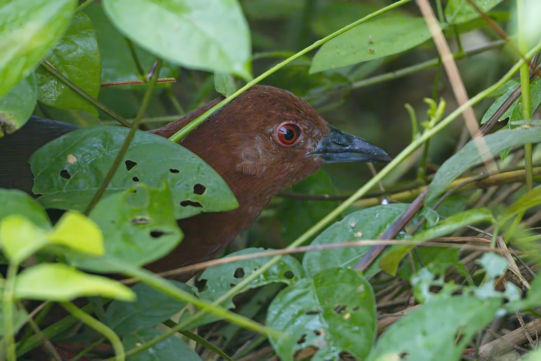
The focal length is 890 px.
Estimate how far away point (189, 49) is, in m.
0.226
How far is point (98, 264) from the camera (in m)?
0.222
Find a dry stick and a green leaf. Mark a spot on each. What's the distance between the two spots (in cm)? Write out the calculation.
Dry stick: pixel (392, 231), depth ≈ 30.0 cm
Green leaf: pixel (140, 163), depth ≈ 28.9 cm
Difference across the image ≈ 8.6 cm
Depth difference = 30.0 − 28.9 = 1.1 cm
Distance = √(difference across the image² + depth difference²) = √(8.6² + 1.1²) = 8.7 cm
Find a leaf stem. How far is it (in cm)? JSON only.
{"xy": [125, 141], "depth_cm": 26.9}
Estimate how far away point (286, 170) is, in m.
0.387
